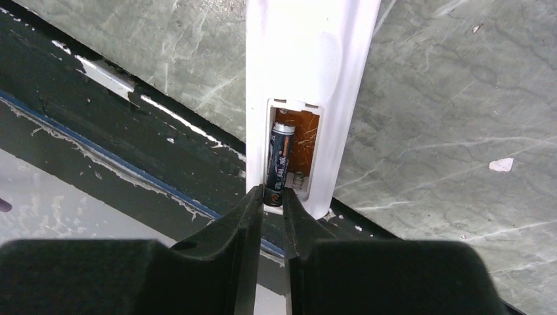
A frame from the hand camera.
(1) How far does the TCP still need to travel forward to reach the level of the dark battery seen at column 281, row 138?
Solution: Approximately 0.7 centimeters
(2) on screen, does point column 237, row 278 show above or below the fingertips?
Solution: Below
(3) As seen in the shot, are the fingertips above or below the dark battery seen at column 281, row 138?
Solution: Below
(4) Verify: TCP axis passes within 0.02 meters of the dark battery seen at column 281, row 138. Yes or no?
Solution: No
